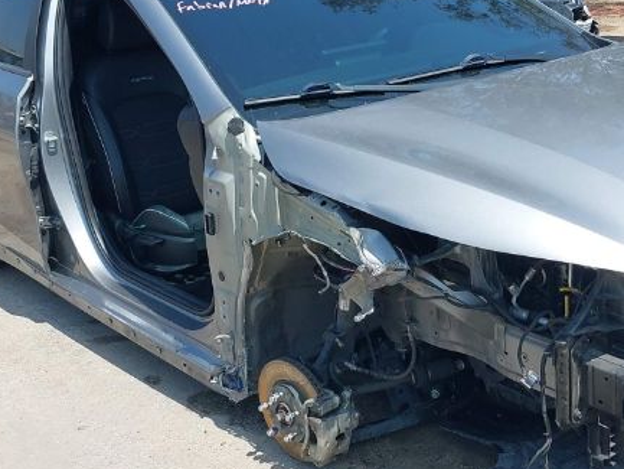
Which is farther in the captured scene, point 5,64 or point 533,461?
point 5,64

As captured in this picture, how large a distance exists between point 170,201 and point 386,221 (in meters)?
2.04

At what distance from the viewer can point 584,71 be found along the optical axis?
149 inches

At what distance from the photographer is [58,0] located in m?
4.57

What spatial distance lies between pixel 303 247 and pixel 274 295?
1.00ft

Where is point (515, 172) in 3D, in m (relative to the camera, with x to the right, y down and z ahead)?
(0.58, -0.18, 2.92)

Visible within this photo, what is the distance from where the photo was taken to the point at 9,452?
397 cm

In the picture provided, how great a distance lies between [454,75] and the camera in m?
3.82

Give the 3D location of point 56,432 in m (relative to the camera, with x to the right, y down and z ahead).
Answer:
(-0.99, 0.77, 4.09)

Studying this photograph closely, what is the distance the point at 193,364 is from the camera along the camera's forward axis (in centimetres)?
375

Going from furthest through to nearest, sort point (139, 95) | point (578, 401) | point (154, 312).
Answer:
1. point (139, 95)
2. point (154, 312)
3. point (578, 401)

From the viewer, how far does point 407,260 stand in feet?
10.1

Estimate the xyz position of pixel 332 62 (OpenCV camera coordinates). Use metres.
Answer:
(0.07, -0.63, 3.77)

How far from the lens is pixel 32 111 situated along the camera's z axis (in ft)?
14.9

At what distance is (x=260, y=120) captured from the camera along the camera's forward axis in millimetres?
3441

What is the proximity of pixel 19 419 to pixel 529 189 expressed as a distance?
2416 mm

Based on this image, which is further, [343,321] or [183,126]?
[183,126]

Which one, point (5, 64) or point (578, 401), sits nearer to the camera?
point (578, 401)

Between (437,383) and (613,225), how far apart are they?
3.41ft

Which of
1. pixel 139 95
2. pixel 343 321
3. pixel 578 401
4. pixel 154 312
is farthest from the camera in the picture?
pixel 139 95

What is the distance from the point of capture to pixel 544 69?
150 inches

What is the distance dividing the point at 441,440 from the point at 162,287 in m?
1.29

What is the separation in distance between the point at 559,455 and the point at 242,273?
3.84 ft
